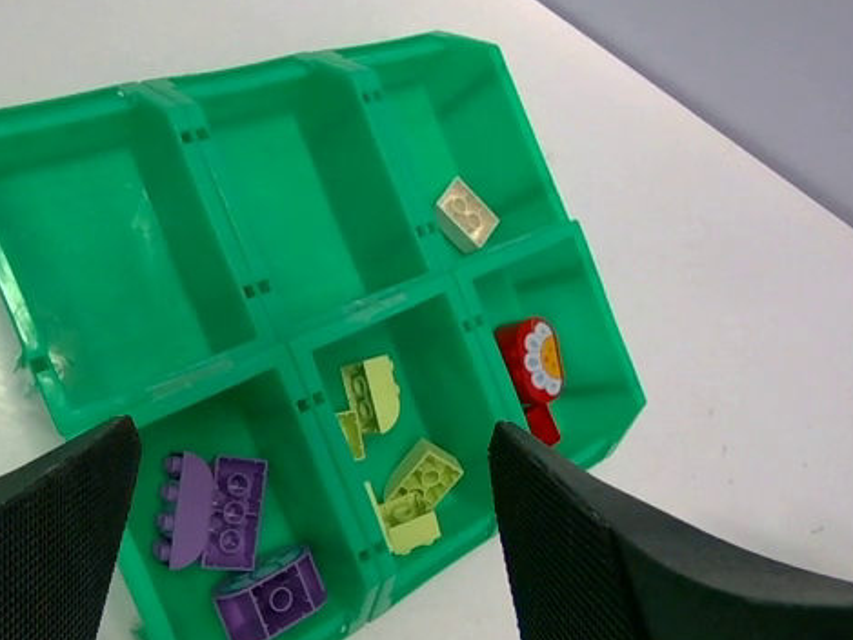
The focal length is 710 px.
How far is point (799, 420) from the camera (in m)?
0.705
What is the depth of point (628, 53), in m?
0.666
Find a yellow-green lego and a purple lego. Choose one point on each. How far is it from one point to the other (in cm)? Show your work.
Yellow-green lego: at (371, 388), depth ≈ 45.0 cm
Purple lego: at (259, 604), depth ≈ 39.4 cm
Difference in the image plane ≈ 13.4 cm
Depth difference = 45.0 − 39.4 = 5.6 cm
Straight-line distance = √(difference in the image plane² + depth difference²) = √(13.4² + 5.6²) = 14.5 cm
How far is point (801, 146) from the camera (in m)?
0.722
